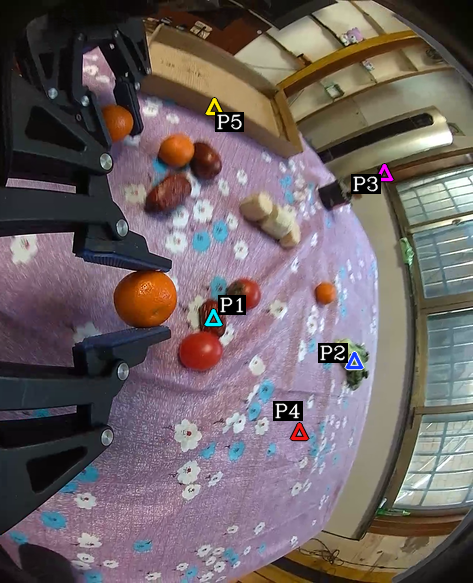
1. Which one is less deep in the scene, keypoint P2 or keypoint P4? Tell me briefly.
Looks like keypoint P4.
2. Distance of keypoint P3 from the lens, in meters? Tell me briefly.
Estimated at 1.415 m.
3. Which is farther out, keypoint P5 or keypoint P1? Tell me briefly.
keypoint P5
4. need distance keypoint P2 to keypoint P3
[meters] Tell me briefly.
2.075 m or so.
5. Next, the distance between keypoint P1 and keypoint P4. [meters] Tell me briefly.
My estimate is 0.218 m.
